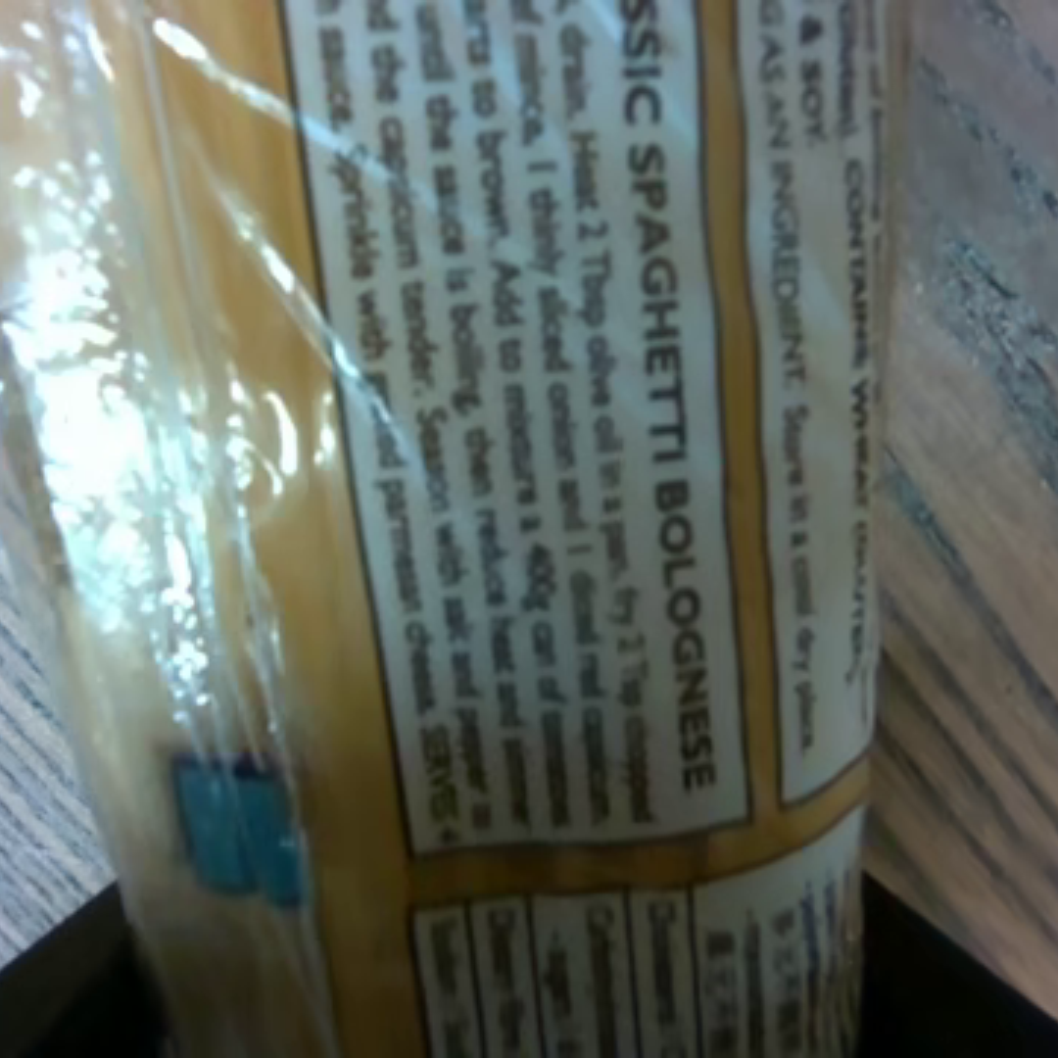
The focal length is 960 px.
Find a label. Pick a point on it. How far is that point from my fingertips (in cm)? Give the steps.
Where the fingertips would meet: at (509, 876), depth ≈ 9.5 cm
Label: at (498, 116), depth ≈ 5.1 cm
Forward = object depth - fingertip depth = 5.1 - 9.5 = -4.4 cm
Right of the fingertips ≈ -0.1 cm
Down from the fingertips ≈ -5.7 cm
Straight-line distance = sqrt(forward^2 + right^2 + down^2) = sqrt((-4.4)^2 + (-0.1)^2 + (-5.7)^2) = 7.2 cm
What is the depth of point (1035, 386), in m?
0.085
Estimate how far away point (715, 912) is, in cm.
5.9
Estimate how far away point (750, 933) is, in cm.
6.0
